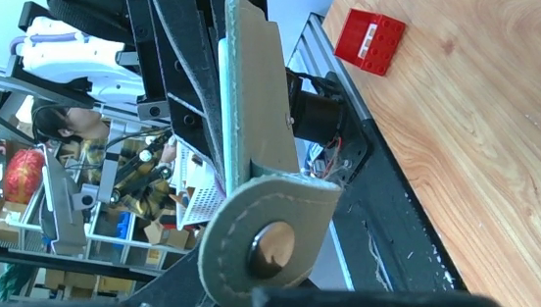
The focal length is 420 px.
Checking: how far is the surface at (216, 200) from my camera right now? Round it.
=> The distance between the lens and the surface at (216, 200) is 1.03m.
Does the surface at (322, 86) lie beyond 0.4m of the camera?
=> Yes.
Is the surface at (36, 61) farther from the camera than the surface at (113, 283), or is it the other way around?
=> Between the surface at (36, 61) and the surface at (113, 283), the more distant from the lens is the surface at (113, 283).
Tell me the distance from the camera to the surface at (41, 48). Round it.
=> The photo places the surface at (41, 48) at a depth of 0.44m.
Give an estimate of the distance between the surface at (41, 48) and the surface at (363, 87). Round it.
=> distance from the surface at (41, 48) to the surface at (363, 87) is roughly 0.38m
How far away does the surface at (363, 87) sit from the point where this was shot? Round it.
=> Along the camera's viewing axis, the surface at (363, 87) is 0.55m out.
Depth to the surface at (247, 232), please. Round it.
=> The surface at (247, 232) sits 0.08m from the camera.
